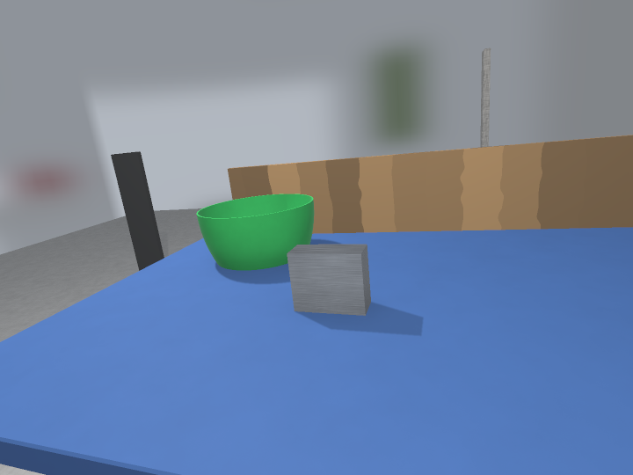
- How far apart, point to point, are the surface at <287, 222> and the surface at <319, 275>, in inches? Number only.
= 7.6
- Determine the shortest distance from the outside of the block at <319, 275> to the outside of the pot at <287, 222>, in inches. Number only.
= 5.2
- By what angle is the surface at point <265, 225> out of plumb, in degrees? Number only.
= 4
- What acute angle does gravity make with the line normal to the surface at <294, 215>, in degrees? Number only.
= 88
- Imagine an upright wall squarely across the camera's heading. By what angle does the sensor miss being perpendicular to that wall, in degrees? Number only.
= 74
